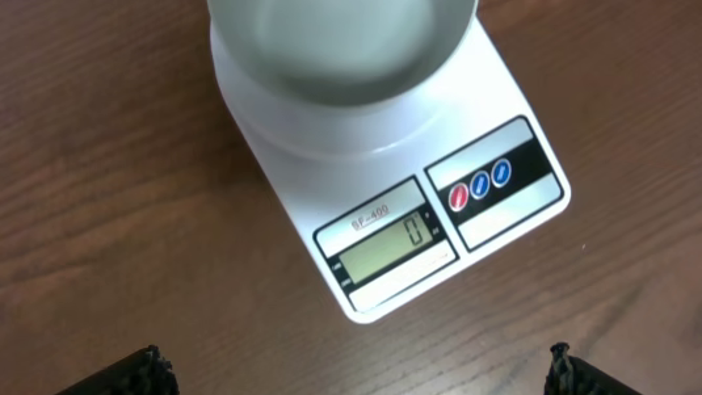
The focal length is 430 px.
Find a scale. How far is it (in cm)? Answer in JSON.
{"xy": [440, 181], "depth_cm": 24.4}
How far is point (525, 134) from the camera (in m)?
0.25
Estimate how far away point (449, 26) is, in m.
0.20
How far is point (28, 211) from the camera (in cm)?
26.0
